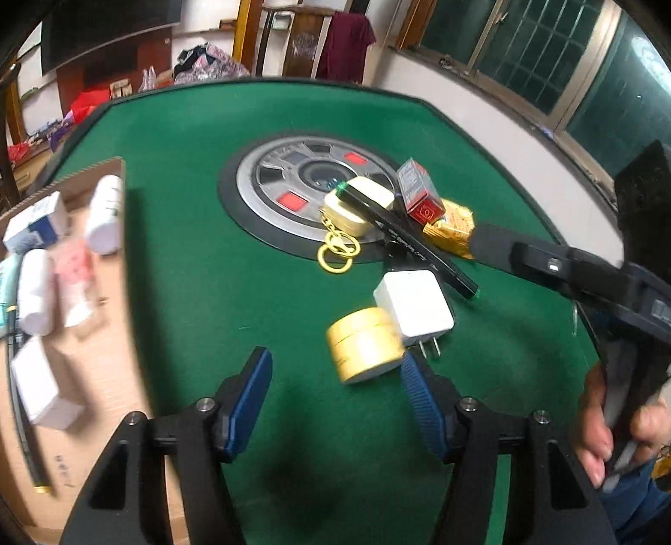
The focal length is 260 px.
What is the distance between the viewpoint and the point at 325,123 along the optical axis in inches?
14.27

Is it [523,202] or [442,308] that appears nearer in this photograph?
[442,308]

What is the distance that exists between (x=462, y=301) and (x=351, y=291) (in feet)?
0.338

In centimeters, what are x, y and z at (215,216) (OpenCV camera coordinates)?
(-10.2, -4.9, 20.6)

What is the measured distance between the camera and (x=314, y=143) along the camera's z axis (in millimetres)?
311

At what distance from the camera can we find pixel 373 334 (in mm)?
135

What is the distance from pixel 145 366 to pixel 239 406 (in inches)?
4.03

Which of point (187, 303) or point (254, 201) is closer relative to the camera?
point (187, 303)

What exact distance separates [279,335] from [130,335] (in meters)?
0.104

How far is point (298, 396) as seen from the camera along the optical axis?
142 mm

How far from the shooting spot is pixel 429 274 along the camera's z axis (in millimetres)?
176

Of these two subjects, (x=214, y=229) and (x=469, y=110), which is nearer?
(x=214, y=229)

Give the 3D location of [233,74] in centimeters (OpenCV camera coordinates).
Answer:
(-67.3, -132.3, 128.6)

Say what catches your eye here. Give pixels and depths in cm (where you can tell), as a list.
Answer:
- gold snack packet (454, 226): 23.0 cm
- black marker (407, 238): 19.9 cm
- round yellow jar (364, 345): 13.2 cm
- white charger (413, 307): 16.4 cm
- cream keyring case (346, 217)
- green table (201, 174): 23.5 cm

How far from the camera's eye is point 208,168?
0.797ft

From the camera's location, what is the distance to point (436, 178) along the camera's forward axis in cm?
34.1

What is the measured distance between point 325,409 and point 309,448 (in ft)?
0.085

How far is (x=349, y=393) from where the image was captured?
149 millimetres
